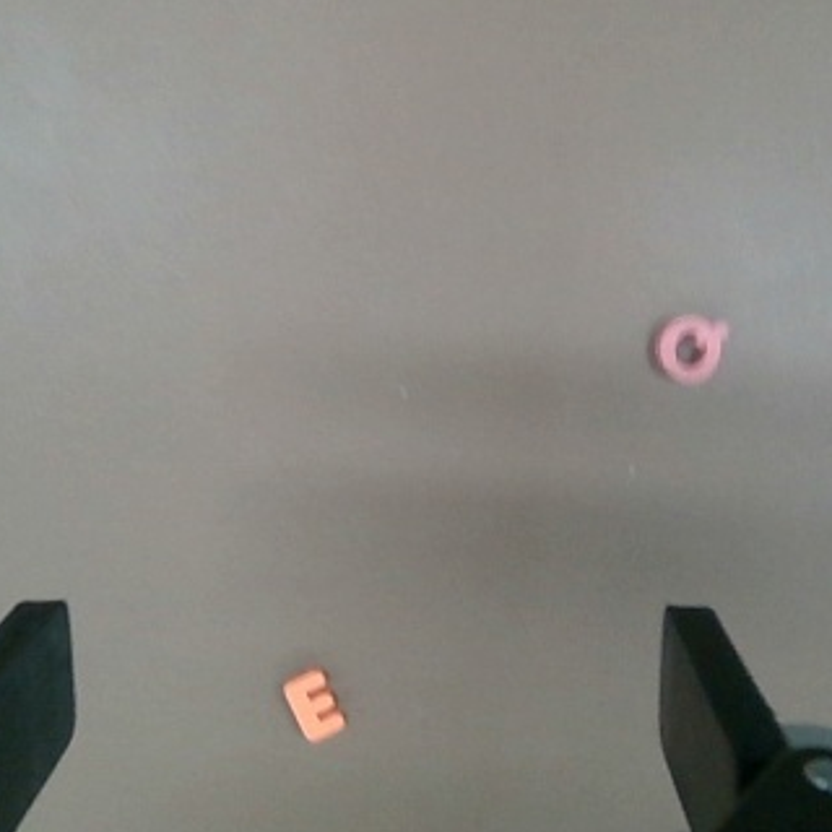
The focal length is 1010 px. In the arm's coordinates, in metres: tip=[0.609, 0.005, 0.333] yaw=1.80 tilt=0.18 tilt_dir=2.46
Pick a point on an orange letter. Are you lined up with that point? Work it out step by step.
Orange letter: pixel (308, 692)
Where the gripper would land: (316, 421)
Error right in the picture ≈ -0.007 m
Error up in the picture ≈ -0.134 m
Picture right, in the arm's axes = (cos(yaw), sin(yaw)) = (cos(1.80), sin(1.80)) = (-0.227, 0.974)
Picture up, in the arm's axes = (-sin(yaw), cos(yaw)) = (-0.974, -0.227)
Move = error right × picture right + error up × picture up = -0.007 × (-0.227, 0.974) + (-0.134) × (-0.974, -0.227) = (0.132, 0.024) m
Target = tip + move = (0.609, 0.005) + (0.132, 0.024) = (0.741, 0.029) m
Length of the move = √(0.132² + 0.024²) = 0.134 m
Lined up (within 0.02 m)? 0.134 ≥ 0.02, so no
